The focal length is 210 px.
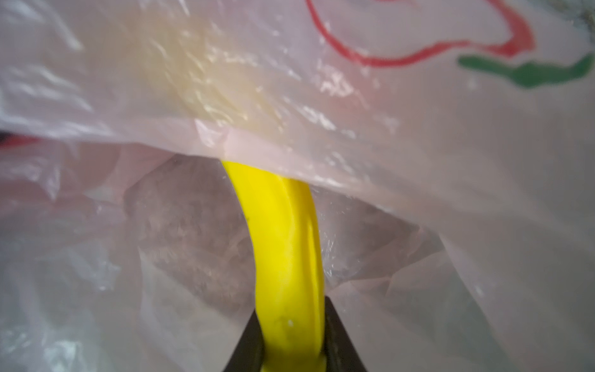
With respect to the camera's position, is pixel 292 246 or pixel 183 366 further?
pixel 183 366

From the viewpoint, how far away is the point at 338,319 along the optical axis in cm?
7.9

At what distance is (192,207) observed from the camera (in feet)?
0.67

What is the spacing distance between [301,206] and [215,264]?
163mm

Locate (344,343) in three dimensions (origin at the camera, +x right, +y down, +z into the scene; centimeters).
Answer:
(1.5, 4.6, 6.8)

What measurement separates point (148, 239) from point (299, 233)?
0.20m

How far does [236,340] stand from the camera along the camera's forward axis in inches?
7.27

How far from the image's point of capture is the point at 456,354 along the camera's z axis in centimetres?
16.8

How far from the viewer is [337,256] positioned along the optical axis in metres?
0.19

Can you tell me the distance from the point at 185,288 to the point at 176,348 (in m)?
0.05

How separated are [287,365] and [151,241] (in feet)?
0.64

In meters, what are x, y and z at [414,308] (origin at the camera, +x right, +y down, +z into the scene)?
(0.095, 0.093, 0.175)

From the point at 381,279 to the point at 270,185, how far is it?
0.520ft

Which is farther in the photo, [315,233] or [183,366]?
[183,366]

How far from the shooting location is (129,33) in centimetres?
4.6

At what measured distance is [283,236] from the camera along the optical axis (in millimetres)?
64

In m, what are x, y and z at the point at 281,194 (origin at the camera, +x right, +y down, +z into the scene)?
(-0.005, 0.002, 0.064)

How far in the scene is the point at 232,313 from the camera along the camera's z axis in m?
0.19

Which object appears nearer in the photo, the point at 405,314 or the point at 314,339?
the point at 314,339

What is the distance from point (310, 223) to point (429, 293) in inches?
6.56

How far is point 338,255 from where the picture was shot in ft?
0.61
